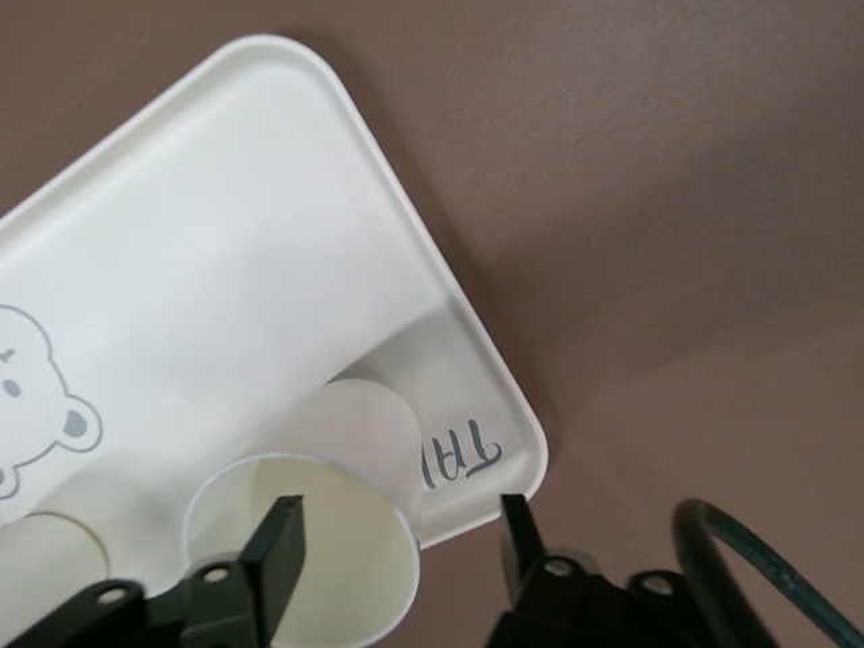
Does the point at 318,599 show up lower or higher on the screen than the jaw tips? Lower
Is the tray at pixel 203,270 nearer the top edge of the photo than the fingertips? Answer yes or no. Yes
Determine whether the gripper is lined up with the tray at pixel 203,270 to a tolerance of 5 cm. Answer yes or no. No
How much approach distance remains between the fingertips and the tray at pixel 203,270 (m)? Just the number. 0.074
